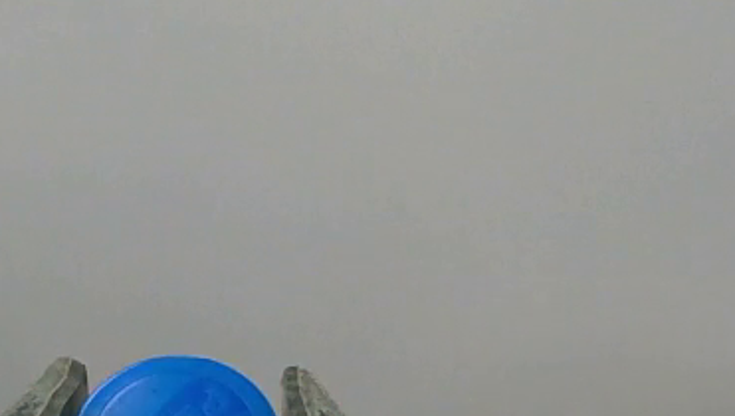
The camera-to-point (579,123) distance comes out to 58 centimetres.
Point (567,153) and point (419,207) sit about 10 centimetres from each other.
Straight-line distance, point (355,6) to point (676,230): 28 centimetres.
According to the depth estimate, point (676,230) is 62 centimetres from the camera.
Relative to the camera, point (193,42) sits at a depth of 49 centimetres.
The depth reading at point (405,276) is 56 centimetres.
